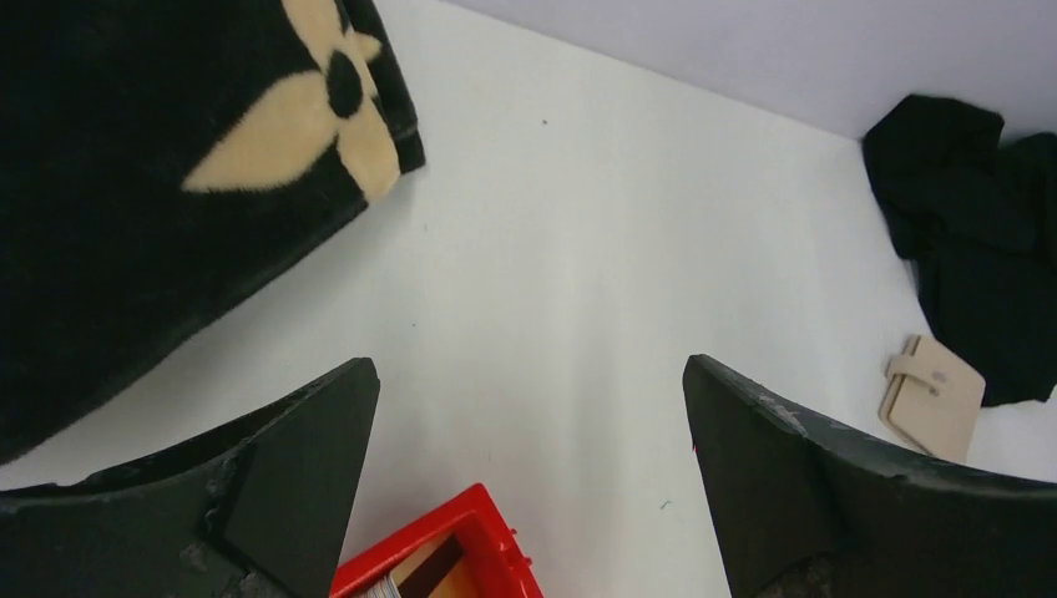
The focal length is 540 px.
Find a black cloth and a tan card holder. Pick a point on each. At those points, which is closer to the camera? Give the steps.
Black cloth: pixel (962, 189), depth ≈ 54.1 cm
Tan card holder: pixel (930, 408), depth ≈ 44.8 cm
Depths: 44.8 < 54.1
Answer: tan card holder
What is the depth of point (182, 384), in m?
0.29
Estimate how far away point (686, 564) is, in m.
0.34
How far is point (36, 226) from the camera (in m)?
0.16
